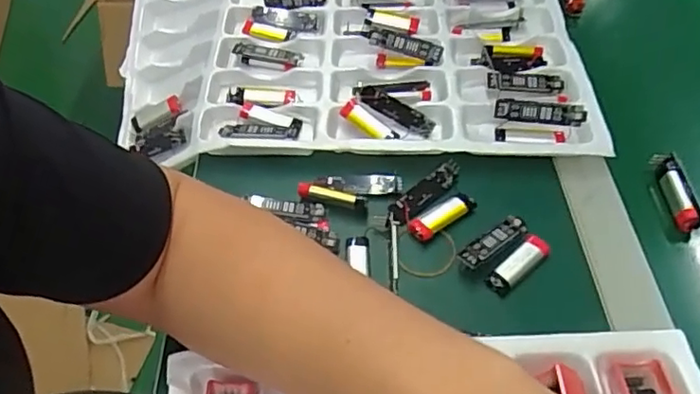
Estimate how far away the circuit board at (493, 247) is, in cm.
43.2
